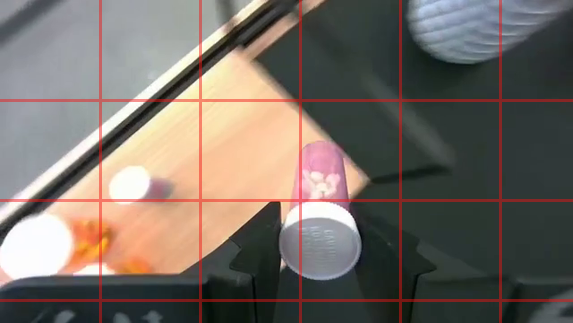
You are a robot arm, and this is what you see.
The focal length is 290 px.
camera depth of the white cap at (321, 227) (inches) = 3
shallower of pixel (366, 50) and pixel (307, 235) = pixel (307, 235)
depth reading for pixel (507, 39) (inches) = 12
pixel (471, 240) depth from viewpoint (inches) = 13
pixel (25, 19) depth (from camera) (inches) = 47
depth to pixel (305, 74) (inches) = 14
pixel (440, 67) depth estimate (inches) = 14
